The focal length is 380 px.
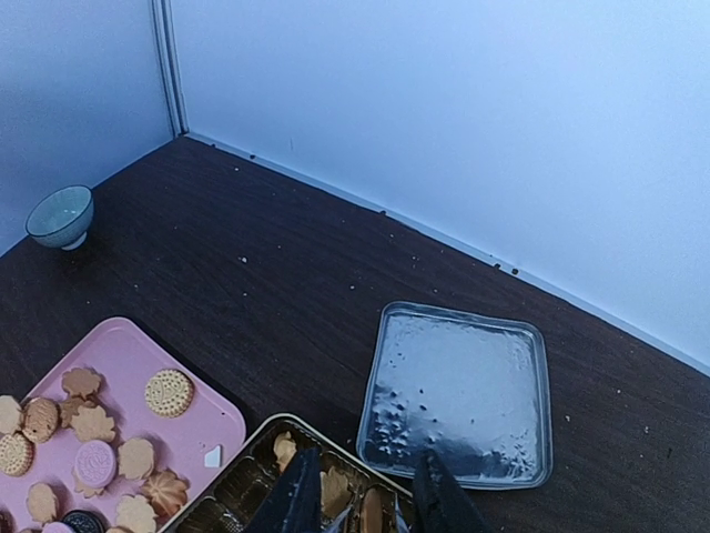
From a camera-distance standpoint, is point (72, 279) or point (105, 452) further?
point (72, 279)

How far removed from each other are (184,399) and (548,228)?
449 millimetres

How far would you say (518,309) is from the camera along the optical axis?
42.6 centimetres

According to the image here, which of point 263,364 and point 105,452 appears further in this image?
point 263,364

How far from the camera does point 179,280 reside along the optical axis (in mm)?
417

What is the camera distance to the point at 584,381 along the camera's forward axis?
358 mm

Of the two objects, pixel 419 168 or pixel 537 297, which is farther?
pixel 419 168

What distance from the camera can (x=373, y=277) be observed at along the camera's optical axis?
0.445 m

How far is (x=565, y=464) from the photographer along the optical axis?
0.959ft

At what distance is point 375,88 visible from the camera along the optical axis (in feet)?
1.459

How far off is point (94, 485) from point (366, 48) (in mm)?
544

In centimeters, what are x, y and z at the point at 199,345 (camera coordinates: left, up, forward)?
(16.7, -8.5, 36.0)

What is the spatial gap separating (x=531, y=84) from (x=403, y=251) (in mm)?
256

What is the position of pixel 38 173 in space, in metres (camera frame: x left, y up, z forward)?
(0.554, 0.155, 0.468)

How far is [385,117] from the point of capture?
46.5 cm

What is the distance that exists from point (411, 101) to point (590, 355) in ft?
1.241

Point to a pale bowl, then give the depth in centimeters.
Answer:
(61, 214), 43.5 centimeters

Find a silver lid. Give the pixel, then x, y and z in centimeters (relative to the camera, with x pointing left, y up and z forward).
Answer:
(455, 389), at (-9.3, -12.2, 34.7)

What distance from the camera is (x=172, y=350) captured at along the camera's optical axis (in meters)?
0.352
